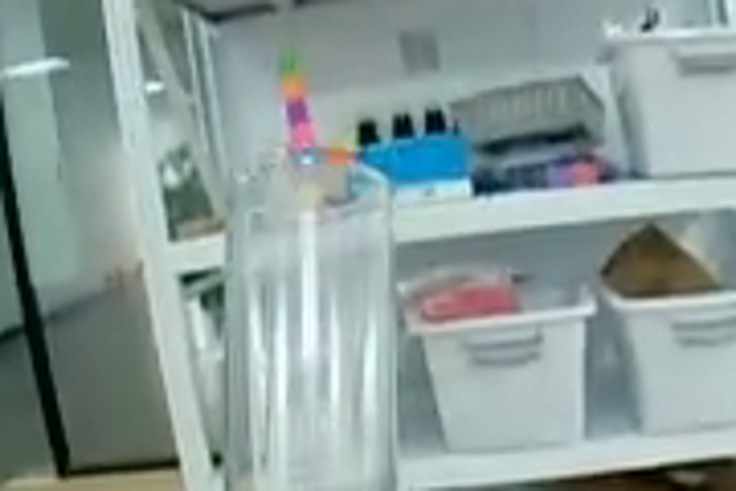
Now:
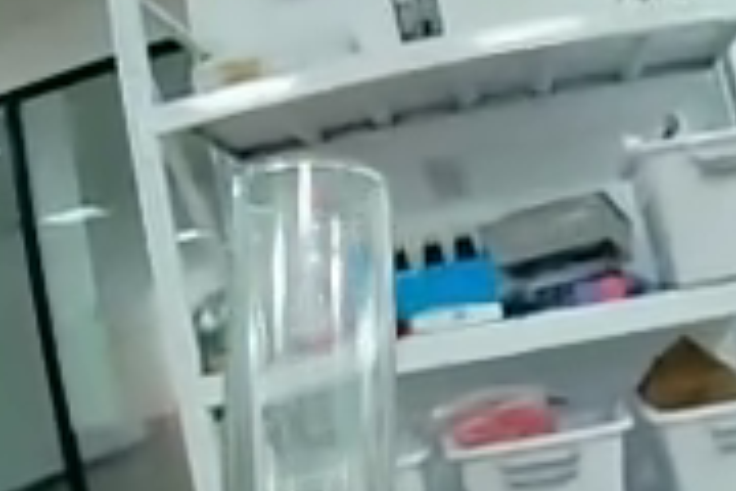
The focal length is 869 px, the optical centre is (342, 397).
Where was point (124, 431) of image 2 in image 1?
[84, 285]
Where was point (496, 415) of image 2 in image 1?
[461, 292]
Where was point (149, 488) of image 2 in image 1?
[108, 343]
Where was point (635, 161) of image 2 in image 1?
[614, 49]
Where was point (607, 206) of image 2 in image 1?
[582, 90]
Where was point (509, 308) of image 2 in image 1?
[478, 186]
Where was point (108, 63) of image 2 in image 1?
out of view
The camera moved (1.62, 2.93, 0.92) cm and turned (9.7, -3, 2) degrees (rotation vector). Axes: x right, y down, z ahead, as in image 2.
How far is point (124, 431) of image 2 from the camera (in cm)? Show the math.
Same point in image 1: (84, 285)
Lens distortion: too large to triangulate
Depth ~ 339.8 cm
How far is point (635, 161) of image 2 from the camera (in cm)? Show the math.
Same point in image 1: (614, 49)
Lens distortion: too large to triangulate
Depth ~ 130.8 cm
